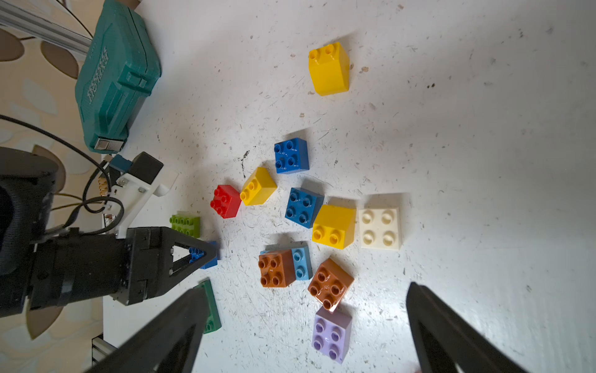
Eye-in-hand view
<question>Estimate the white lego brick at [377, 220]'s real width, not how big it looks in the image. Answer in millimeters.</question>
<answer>Maybe 32 mm.</answer>
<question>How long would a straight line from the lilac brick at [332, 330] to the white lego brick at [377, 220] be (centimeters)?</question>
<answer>Close to 10.4 cm.</answer>
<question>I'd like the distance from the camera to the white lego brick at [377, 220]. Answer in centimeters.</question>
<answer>Close to 17.7 cm.</answer>
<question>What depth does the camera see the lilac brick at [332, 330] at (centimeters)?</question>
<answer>The lilac brick at [332, 330] sits about 19.2 cm away.</answer>
